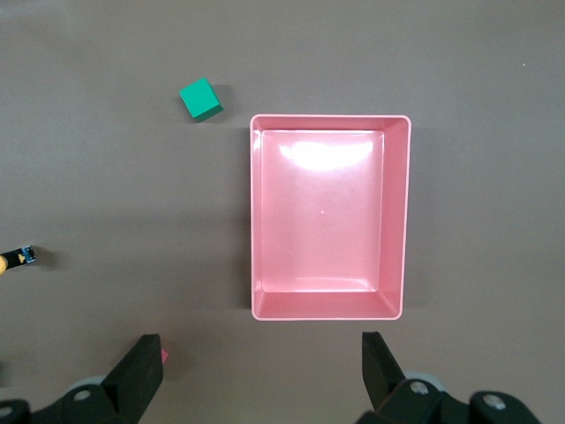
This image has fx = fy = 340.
In the wrist camera view, aligning the jaws with the pink tray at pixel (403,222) takes a move of 0.20 metres right and 0.00 metres up.
From where the picture was taken, the pink tray is about 0.53 metres away.
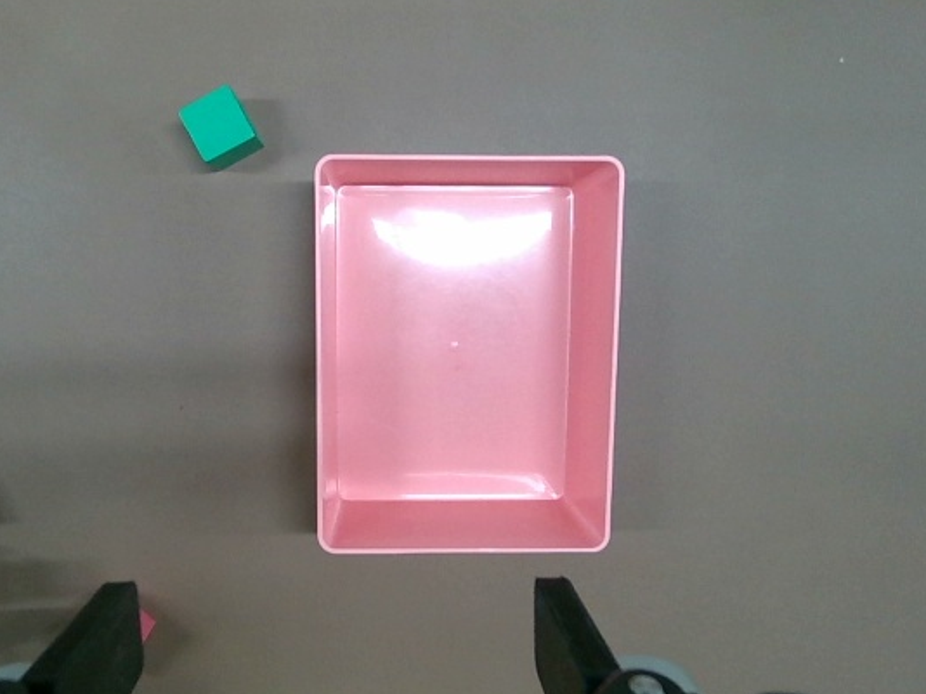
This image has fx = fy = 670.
In the wrist camera view, aligning the jaws with the pink tray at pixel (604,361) takes a move of 0.20 metres right and 0.00 metres up.
From where the picture was taken, the pink tray is about 0.55 metres away.
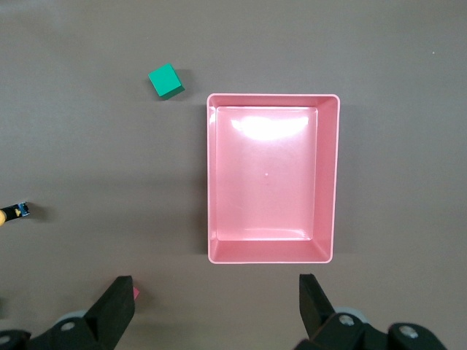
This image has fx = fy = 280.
From where the picture was taken, the pink tray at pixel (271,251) is about 0.59 metres away.
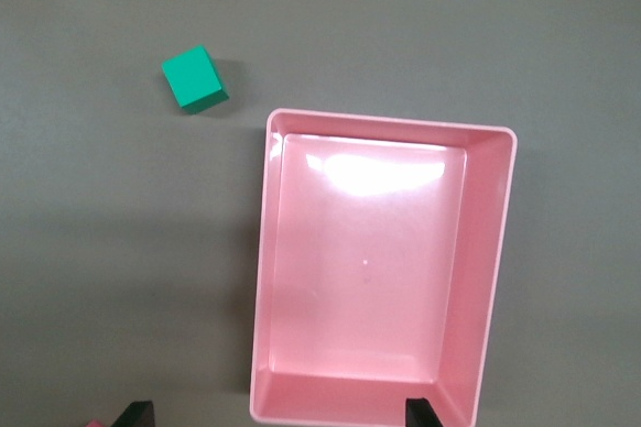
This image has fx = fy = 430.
From where the picture was taken, the tray at pixel (263,261) is about 0.43 metres away.
